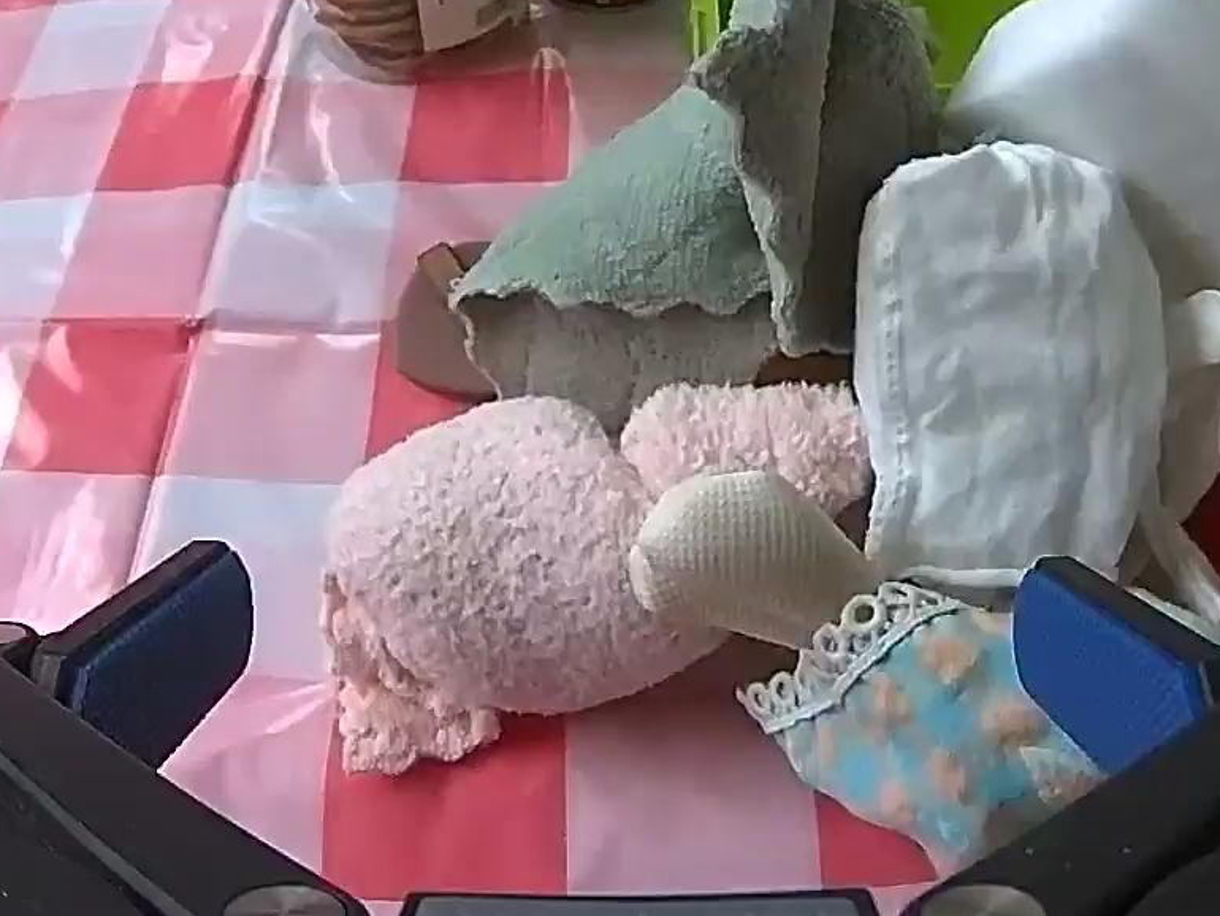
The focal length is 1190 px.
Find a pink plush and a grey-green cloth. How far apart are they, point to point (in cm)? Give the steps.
Pink plush: pixel (480, 593), depth: about 22.8 cm
Grey-green cloth: pixel (691, 249), depth: about 24.1 cm
Difference in the image plane: about 8.0 cm
Depth difference = 24.1 - 22.8 = 1.3 cm
Total distance = sqrt(difference in the image plane^2 + depth difference^2) = sqrt(8.0^2 + 1.3^2) = 8.1 cm
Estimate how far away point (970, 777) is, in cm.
18.9
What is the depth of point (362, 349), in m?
0.335
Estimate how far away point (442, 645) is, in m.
0.231
